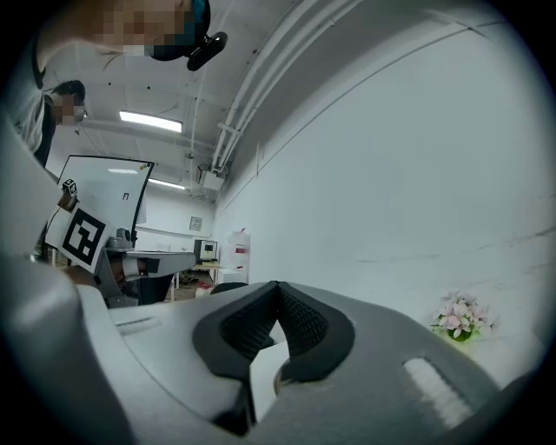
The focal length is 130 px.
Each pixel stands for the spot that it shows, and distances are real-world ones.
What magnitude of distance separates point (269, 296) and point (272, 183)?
1278mm

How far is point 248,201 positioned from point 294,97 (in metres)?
1.516

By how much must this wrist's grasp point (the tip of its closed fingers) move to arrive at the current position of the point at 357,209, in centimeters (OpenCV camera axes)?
(37.1, -9.7, 45.2)

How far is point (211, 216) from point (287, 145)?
4.768 metres

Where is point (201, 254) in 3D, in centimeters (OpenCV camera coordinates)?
(-162.0, 73.1, 248.4)

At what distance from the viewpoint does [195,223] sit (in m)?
4.588

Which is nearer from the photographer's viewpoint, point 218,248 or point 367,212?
point 367,212

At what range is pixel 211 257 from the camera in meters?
2.633

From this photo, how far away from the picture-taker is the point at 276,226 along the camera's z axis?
1100mm

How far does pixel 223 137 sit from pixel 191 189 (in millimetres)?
3267

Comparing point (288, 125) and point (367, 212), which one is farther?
point (288, 125)

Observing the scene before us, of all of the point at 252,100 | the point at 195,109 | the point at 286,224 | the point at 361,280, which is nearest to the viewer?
the point at 361,280

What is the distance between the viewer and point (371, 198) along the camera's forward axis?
0.509 m

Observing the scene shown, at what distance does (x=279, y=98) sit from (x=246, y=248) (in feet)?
7.530

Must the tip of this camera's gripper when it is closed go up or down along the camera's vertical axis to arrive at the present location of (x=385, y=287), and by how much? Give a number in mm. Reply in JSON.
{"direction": "down", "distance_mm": 210}

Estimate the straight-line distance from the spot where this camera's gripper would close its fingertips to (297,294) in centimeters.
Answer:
2.8

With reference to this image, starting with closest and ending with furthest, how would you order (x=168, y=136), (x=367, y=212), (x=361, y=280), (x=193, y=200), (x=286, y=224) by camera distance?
(x=361, y=280), (x=367, y=212), (x=286, y=224), (x=168, y=136), (x=193, y=200)

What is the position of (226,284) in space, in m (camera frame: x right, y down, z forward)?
(-0.473, 0.584, 1.060)

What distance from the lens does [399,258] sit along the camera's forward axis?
37.8 cm

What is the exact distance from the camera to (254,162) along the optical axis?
1.853 meters

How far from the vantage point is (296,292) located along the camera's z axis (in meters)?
0.090

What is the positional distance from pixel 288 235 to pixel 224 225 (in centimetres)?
239.5

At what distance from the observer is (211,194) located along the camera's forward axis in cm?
457.0

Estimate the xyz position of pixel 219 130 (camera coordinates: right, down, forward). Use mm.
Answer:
(-1305, -1934, 2407)

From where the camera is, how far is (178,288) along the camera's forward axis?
2419 millimetres

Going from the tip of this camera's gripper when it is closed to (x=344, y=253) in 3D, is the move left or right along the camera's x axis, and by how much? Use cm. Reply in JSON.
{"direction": "right", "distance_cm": 31.6}

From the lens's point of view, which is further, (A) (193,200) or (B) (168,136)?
(A) (193,200)
